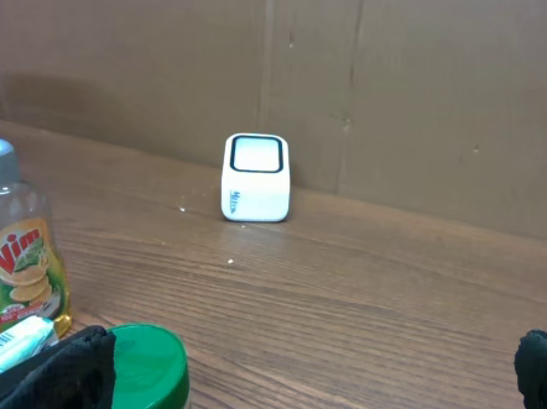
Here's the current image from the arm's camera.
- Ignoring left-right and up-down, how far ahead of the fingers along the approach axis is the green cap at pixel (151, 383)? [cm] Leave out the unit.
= 7.5
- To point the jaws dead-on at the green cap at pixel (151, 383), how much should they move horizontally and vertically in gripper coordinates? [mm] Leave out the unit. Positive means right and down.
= (-90, 99)
